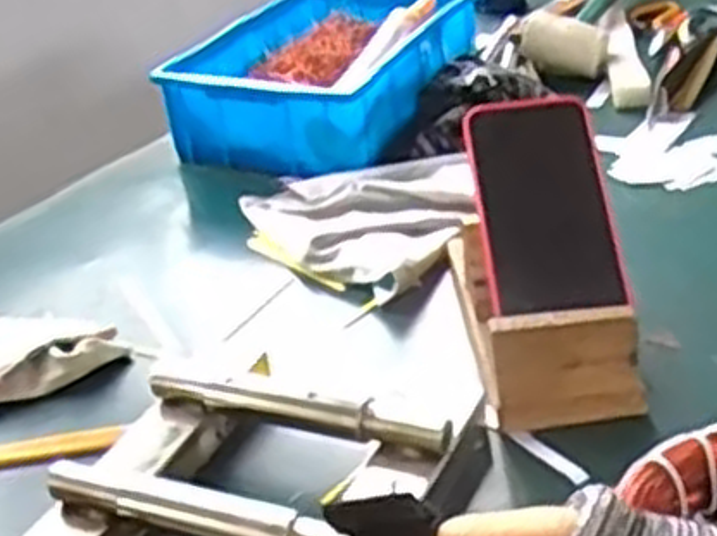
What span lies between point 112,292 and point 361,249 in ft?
0.591

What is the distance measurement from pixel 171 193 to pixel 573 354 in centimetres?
46.0

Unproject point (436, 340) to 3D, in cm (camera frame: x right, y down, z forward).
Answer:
(5.1, 4.7, 76.6)

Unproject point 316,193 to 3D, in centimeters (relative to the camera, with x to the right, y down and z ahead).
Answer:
(-3.3, -5.8, 91.1)

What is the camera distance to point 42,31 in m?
1.643

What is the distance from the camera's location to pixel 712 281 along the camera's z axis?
2.497 ft

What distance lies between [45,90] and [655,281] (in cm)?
73.5

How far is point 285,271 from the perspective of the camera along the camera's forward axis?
2.737ft

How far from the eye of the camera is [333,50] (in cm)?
107.5

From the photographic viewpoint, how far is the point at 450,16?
3.491 ft

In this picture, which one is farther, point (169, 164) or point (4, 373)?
point (169, 164)

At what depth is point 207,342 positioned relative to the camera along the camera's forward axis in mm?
774

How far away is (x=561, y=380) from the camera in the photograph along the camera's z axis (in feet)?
2.062

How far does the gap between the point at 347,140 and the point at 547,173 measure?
0.252 metres

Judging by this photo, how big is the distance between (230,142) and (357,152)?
0.115 m

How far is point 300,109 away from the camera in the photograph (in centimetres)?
92.4

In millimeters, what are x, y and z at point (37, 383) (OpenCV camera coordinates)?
(-199, 71, 727)

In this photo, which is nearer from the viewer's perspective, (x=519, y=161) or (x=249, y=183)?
(x=519, y=161)

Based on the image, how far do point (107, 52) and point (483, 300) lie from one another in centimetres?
121.4

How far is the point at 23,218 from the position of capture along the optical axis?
96.8 centimetres
